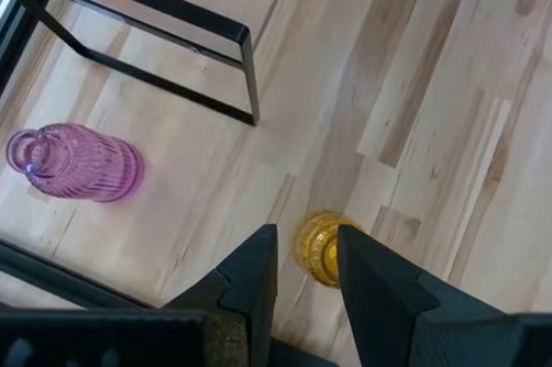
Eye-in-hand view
**Question:** how much further does the gripper need to advance to be level with the yellow vase seen at (317, 231)
(Unit: cm)
**Answer:** 15

**Question:** For this frame, decide whether the end effector is aligned with the yellow vase seen at (317, 231) to within 3.1 cm.
**Answer:** No

**Question:** Are the gripper fingertips closer than 40 cm to the purple vase seen at (80, 164)?
**Answer:** Yes

